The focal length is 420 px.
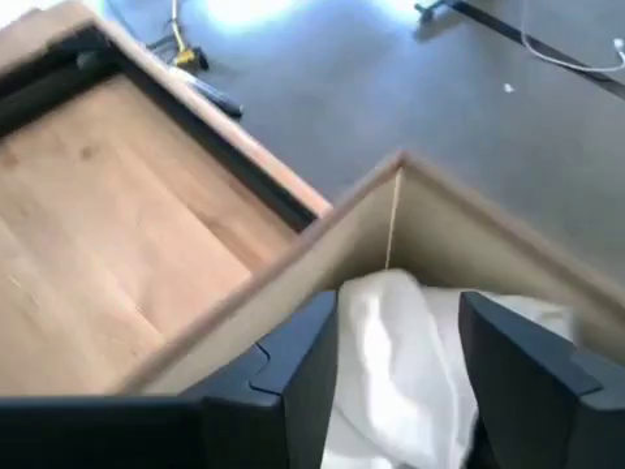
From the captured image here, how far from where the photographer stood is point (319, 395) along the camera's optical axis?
0.082 m

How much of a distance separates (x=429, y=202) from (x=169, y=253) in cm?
28.3

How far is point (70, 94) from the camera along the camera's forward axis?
0.497 m

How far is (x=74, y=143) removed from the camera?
0.465 m

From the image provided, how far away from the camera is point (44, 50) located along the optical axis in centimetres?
51.9

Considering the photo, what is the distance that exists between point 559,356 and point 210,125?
43.3 cm

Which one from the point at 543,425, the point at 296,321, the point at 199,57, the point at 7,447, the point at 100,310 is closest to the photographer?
the point at 7,447

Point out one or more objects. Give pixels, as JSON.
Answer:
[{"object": "white cloth", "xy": [386, 325]}]

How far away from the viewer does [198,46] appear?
1826mm

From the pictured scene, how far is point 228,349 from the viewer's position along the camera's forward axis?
6.62 inches

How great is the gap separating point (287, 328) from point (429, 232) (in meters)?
0.122

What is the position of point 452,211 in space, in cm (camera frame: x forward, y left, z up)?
(17.1, -5.9, 1.0)

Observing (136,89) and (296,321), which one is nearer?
(296,321)

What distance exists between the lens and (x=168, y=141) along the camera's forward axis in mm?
457

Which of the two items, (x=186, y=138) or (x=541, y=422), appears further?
(x=186, y=138)

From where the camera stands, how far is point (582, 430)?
0.051 metres

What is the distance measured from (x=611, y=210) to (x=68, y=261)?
1.560 meters

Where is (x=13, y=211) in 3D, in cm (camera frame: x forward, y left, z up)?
(43.3, 28.5, 2.2)
